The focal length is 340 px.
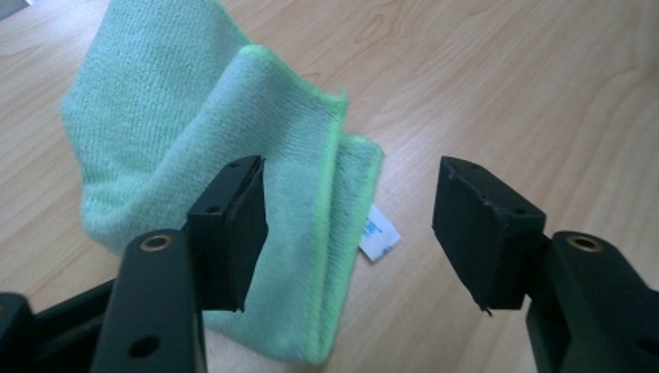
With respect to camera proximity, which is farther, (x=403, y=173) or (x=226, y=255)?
(x=403, y=173)

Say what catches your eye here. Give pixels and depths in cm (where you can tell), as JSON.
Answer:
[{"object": "cloth", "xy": [170, 132]}, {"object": "white label", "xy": [381, 237], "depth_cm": 16.9}]

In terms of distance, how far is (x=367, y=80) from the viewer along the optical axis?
0.219 meters

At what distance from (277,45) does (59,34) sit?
6.23 inches

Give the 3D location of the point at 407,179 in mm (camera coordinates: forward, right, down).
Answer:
(186, 43, -4)

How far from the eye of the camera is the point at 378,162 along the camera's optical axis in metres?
0.187

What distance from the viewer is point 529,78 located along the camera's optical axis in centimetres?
21.9

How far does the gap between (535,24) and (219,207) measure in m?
0.268

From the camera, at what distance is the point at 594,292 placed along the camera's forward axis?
0.193 feet

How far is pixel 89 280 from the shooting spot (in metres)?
0.163

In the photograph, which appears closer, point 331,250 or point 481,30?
point 331,250

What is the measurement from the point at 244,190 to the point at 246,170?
0.011 metres

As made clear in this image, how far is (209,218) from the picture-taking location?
0.251ft

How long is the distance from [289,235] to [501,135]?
5.38 inches

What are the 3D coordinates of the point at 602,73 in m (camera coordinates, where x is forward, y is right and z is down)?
(0.221, 0.180, -0.075)

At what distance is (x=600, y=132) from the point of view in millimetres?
200

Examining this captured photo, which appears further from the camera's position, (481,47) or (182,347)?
(481,47)

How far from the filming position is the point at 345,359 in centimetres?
14.7
